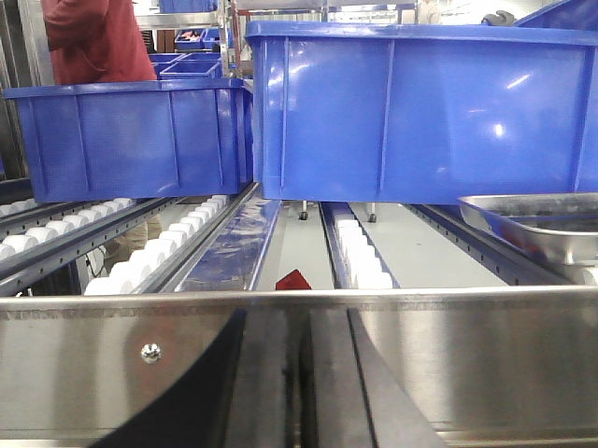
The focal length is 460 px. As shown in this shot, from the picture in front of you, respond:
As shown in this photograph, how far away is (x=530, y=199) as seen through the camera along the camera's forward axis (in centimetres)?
43.0

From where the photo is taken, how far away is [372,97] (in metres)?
0.46

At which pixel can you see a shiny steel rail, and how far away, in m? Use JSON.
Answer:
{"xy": [486, 355], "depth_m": 0.212}

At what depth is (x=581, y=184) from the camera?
0.47 m

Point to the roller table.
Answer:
[402,247]

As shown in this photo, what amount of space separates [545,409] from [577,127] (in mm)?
346

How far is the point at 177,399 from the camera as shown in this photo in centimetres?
7.3

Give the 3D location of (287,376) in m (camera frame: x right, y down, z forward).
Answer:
(0.000, 0.031, 0.082)

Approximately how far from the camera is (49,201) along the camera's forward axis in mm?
719

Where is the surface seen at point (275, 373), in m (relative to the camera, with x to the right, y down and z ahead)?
(-0.002, 0.030, 0.081)

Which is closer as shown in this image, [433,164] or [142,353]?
[142,353]

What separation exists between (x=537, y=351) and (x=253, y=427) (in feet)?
0.62

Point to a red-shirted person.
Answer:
(92, 36)

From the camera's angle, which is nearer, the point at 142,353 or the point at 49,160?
the point at 142,353

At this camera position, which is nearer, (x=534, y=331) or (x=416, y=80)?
(x=534, y=331)

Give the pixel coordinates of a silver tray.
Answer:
(537, 224)

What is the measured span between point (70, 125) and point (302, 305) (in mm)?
604

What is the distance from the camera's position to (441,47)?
0.44 m

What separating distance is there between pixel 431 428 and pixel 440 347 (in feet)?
0.52

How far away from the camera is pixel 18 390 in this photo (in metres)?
0.22

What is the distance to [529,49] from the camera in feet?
1.44
